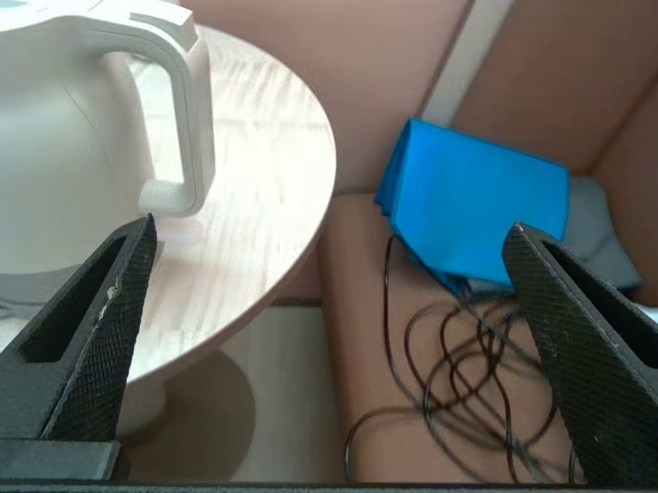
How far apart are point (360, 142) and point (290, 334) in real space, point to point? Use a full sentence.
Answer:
Point (360, 142) and point (290, 334) sit about 471 millimeters from each other.
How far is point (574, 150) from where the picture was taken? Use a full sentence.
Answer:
Point (574, 150) has a depth from the camera of 823 millimeters.
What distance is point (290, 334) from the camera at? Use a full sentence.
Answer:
In this image, the depth of point (290, 334) is roughly 1042 millimeters.
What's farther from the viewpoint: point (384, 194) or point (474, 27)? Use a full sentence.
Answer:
Comparing point (474, 27) and point (384, 194), the more distant object is point (384, 194).
